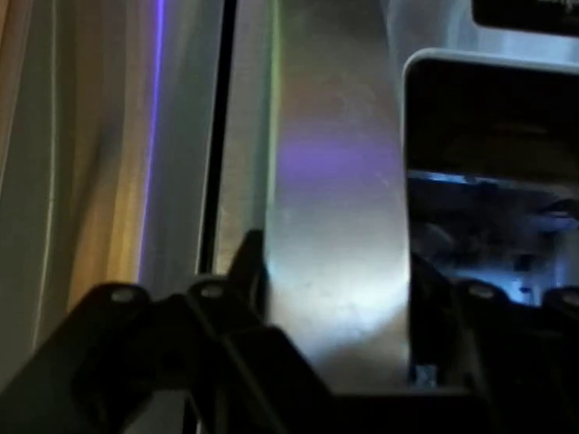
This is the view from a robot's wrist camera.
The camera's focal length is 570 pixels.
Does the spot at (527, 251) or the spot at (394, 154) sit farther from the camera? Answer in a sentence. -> It would be the spot at (527, 251).
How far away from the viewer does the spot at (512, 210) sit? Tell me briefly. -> Estimated at 24 cm.
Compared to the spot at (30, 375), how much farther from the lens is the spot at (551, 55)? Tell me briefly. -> Estimated 10 cm.
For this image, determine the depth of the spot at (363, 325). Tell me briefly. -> Depth: 14 cm.
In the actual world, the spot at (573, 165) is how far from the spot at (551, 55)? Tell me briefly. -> Roughly 6 cm.
